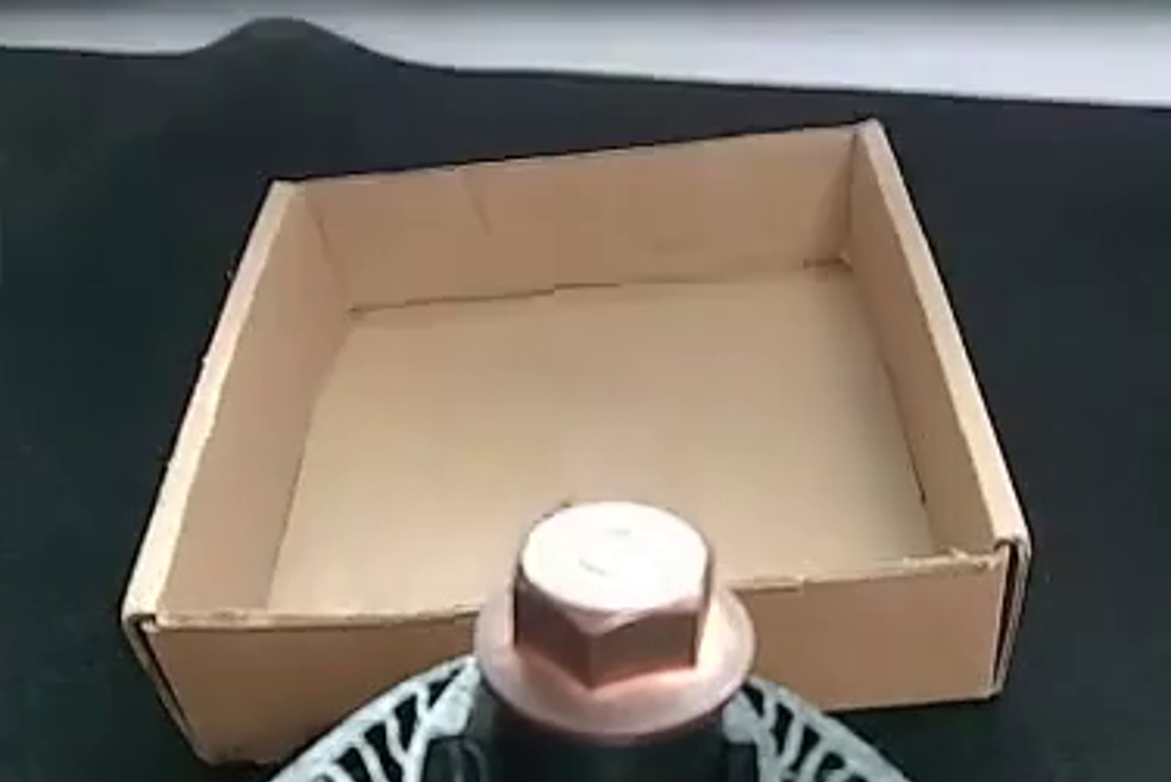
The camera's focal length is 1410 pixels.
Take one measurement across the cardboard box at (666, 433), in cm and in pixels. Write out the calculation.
True size ≈ 15.7 cm
Edge pixels: (166, 477), (982, 406)
Size in the image = √((982 − 166)² + (477 − 406)²) = 819 px
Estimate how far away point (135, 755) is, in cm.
28.4
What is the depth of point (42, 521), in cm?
33.7
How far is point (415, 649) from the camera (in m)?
0.25
